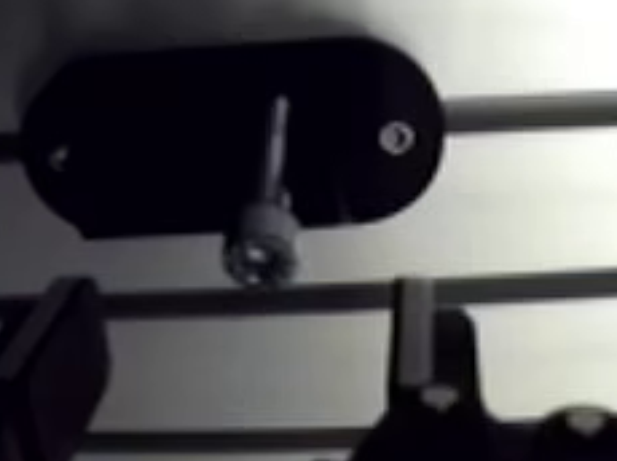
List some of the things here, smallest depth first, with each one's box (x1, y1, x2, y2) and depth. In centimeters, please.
metal bolt: [223, 96, 298, 289], 20.0 cm
black oval mounting plate: [19, 38, 445, 239], 23.2 cm

